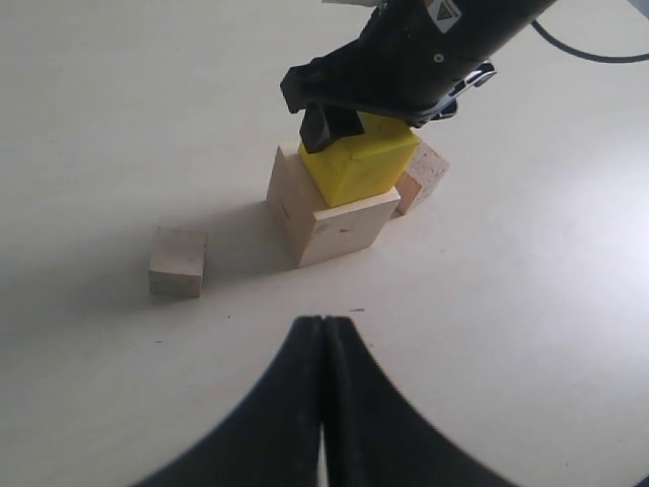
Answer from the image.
Operator: Say the depth of the point at (x=445, y=96).
Robot: It's roughly 30.8 centimetres from the lens.
Operator: I need to know: is the point at (x=197, y=96) over 40 centimetres from the camera? True or false?
Robot: true
Operator: Find how much deeper the point at (x=75, y=113) is than the point at (x=49, y=391) in this image.
Robot: Around 13.6 centimetres deeper.
Operator: What distance separates the point at (x=91, y=418) from the camera?
Robot: 34.3 centimetres.
Operator: depth of the point at (x=240, y=69)
Robot: The depth is 57.0 centimetres.
Operator: If I'm looking through this camera, how far away is the point at (x=360, y=459)?
Robot: Approximately 6.4 centimetres.
Operator: How far would I have to move to get from the point at (x=197, y=96) to the point at (x=240, y=69) in a straight line?
Robot: Around 6.9 centimetres, point to point.
